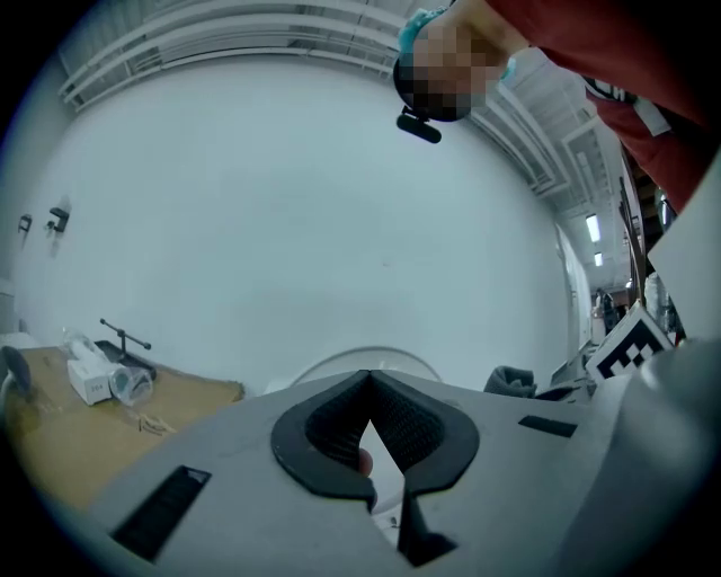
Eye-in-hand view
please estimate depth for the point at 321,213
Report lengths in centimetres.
50.3 centimetres
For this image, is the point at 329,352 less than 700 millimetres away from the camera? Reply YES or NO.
YES
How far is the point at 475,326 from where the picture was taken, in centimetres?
65.2 centimetres
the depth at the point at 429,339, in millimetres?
564 millimetres
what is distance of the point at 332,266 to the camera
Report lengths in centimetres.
48.9 centimetres
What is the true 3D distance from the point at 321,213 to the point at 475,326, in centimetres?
75.0 centimetres
